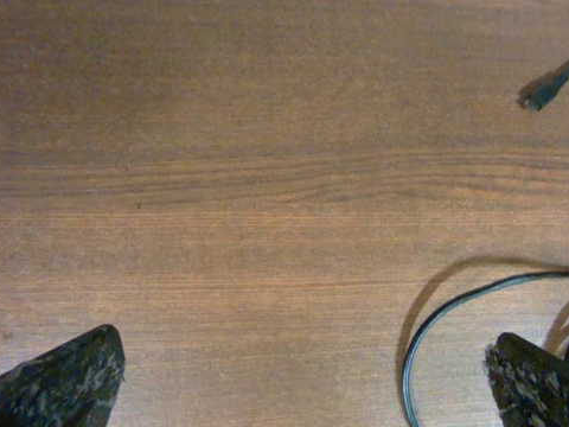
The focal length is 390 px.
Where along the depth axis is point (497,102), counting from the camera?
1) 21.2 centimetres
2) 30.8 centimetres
2) 30.8 centimetres
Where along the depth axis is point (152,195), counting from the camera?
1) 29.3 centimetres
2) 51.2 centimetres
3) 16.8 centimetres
1) 29.3 centimetres
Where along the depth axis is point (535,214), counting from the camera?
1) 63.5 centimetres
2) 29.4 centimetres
2) 29.4 centimetres
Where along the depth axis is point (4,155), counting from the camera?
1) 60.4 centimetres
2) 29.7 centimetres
2) 29.7 centimetres
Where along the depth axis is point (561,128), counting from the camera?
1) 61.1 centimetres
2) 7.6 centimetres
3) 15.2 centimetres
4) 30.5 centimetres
4) 30.5 centimetres
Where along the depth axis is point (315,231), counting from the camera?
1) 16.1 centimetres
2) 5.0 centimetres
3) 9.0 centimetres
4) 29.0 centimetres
4) 29.0 centimetres
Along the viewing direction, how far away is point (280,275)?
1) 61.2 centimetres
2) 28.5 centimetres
2) 28.5 centimetres
